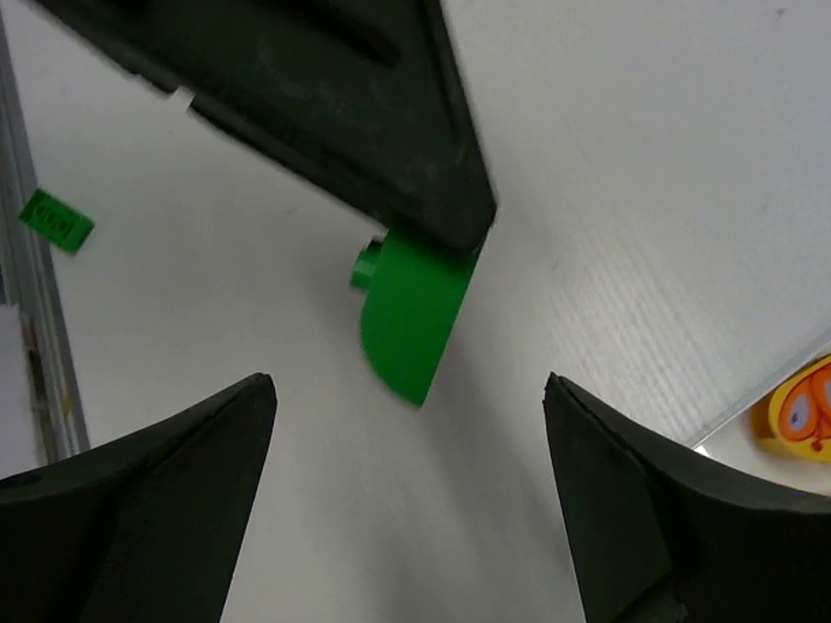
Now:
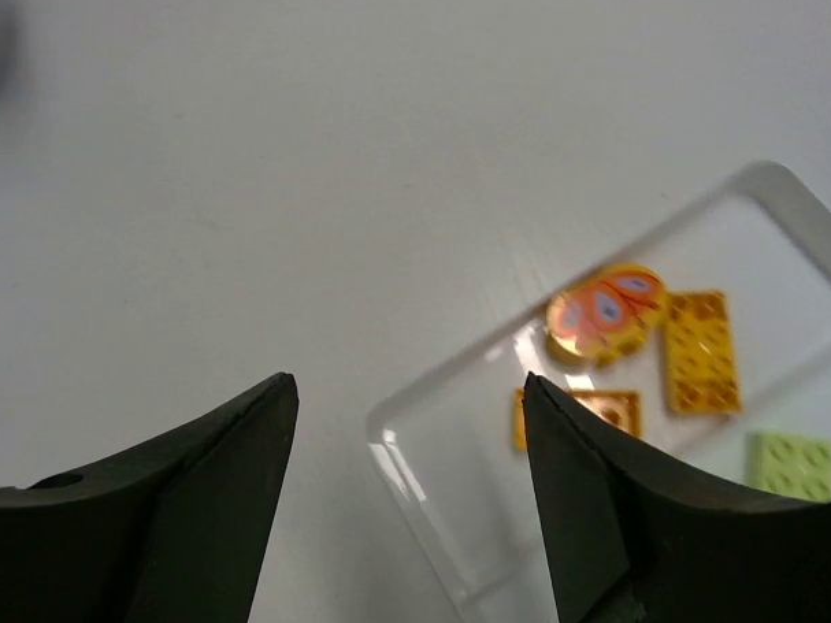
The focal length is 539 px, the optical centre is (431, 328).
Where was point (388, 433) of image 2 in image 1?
hidden
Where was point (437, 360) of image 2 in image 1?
hidden
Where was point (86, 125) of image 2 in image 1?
[197, 232]
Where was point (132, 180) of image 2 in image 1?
[252, 286]
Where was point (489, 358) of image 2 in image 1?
hidden
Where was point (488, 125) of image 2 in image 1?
[637, 187]
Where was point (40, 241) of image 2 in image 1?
[168, 360]
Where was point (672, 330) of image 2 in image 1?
out of view
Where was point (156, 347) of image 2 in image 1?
[306, 467]
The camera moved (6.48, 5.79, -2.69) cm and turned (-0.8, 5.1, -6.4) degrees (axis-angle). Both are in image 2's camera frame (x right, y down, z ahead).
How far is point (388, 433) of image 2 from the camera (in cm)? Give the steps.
In image 1: hidden, so can't triangulate
Depth by eye ≈ 30.9 cm
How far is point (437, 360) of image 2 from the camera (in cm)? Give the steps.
In image 1: hidden, so can't triangulate
Depth by eye ≈ 31.7 cm
